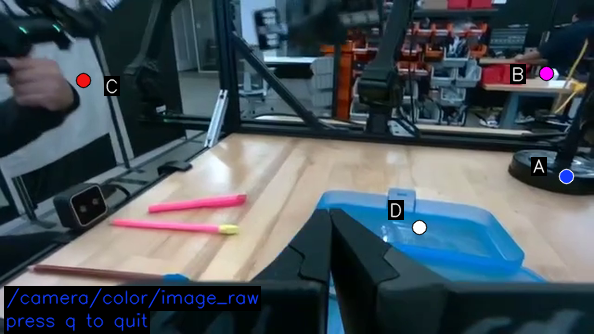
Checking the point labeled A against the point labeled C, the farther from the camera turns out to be the point labeled C.
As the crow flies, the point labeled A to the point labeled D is 0.27 m.
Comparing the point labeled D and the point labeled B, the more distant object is the point labeled B.
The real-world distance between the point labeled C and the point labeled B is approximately 3.13 m.
